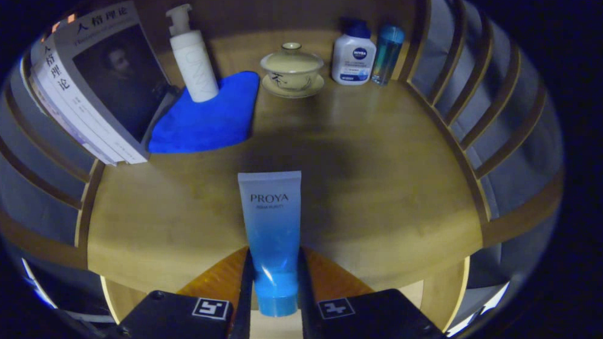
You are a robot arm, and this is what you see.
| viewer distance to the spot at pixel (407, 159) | 0.21 m |
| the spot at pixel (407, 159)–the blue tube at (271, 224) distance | 0.18 m |
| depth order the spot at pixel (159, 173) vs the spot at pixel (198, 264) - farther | the spot at pixel (159, 173) |
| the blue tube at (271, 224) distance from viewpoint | 0.11 m |
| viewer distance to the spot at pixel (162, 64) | 0.20 m |
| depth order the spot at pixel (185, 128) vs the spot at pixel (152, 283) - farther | the spot at pixel (185, 128) |
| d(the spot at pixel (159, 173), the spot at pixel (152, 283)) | 0.15 m |
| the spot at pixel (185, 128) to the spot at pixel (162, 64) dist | 0.15 m |
